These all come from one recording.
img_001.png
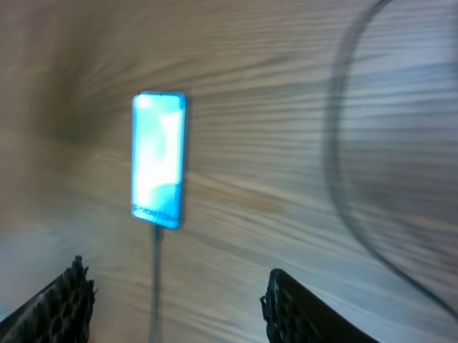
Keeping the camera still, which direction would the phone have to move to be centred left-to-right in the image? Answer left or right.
right
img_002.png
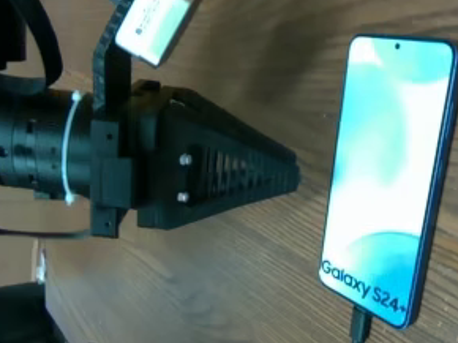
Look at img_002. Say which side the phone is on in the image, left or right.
right
